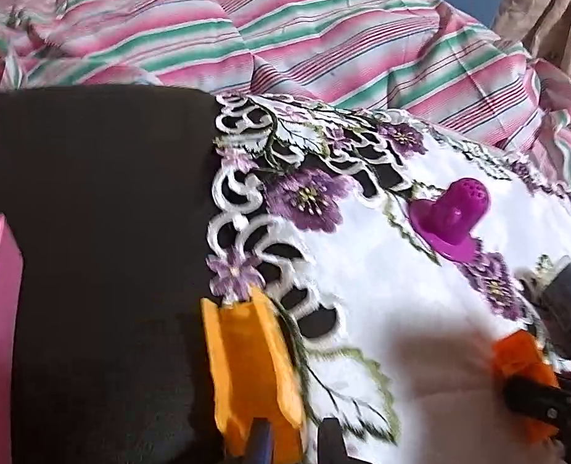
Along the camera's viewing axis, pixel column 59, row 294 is 0.145 meters out.
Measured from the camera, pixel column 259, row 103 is 0.299 meters away.
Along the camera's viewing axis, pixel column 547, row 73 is 0.554 meters out.
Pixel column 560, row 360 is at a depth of 0.207 meters.
